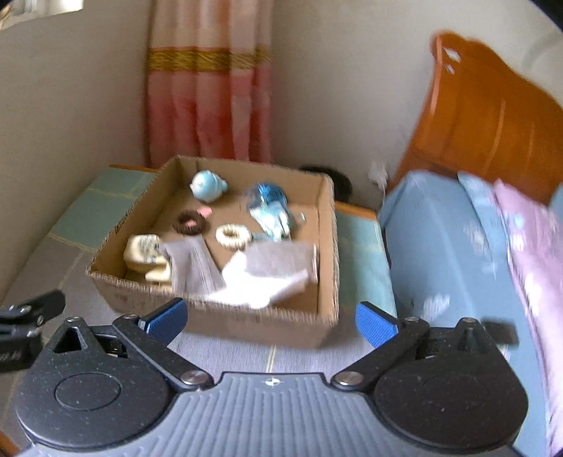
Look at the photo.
(1) What is the Euclidean distance between the box located at (246, 323) and the spot at pixel (88, 175)?
Solution: Going straight from the box located at (246, 323) to the spot at pixel (88, 175) covers 47.9 centimetres.
(2) Range to the box located at (246, 323)?
Solution: Measured from the camera, the box located at (246, 323) is 23.8 centimetres away.
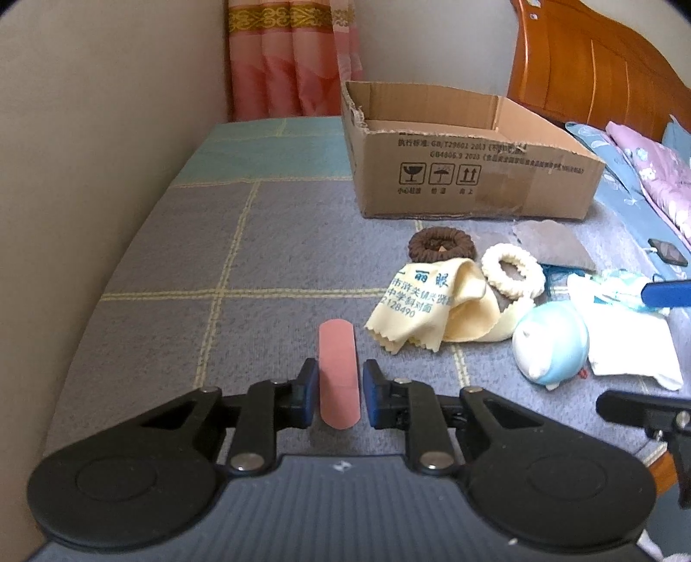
(3) What is the Euclidean distance between the flat pink strip located at (337, 372) and the spot at pixel (293, 201)?
Solution: Going straight from the flat pink strip located at (337, 372) to the spot at pixel (293, 201) covers 17.6 centimetres.
(4) Range to the flat pink strip located at (337, 372)?
Solution: Measured from the camera, the flat pink strip located at (337, 372) is 16.3 centimetres away.
